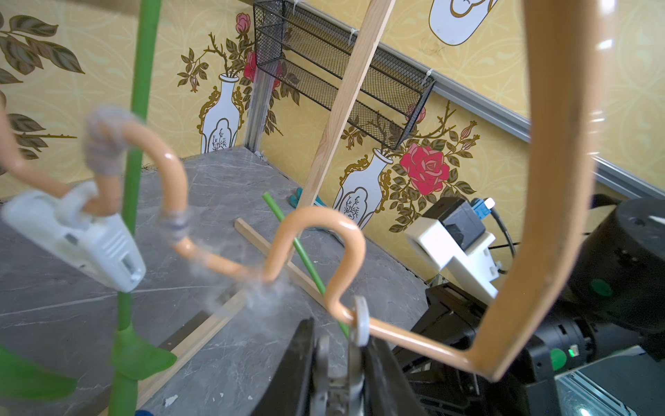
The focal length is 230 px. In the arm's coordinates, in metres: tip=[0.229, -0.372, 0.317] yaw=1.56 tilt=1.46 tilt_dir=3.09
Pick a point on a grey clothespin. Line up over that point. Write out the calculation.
Grey clothespin: pixel (359, 320)
Where the gripper would land: (334, 332)
Gap right in the image ≈ 0.001 m
Gap up in the image ≈ -0.006 m (as if seen from straight overhead; perspective puts the point's pixel above the landing spot)
Image right, in the arm's axes = (cos(yaw), sin(yaw)) = (cos(1.56), sin(1.56)) = (0.011, 1.000)
Image up, in the arm's axes = (-sin(yaw), cos(yaw)) = (-1.000, 0.011)
Move = gap right · image right + gap up · image up = 0.001 · (0.011, 1.000) + (-0.006) · (-1.000, 0.011) = (0.006, 0.001) m
Target = tip + move = (0.229, -0.372) + (0.006, 0.001) = (0.235, -0.371) m
Distance to move = √(0.006² + 0.001²) = 0.006 m
Lined up to begin with (within 0.02 m)? 0.006 < 0.02, so yes
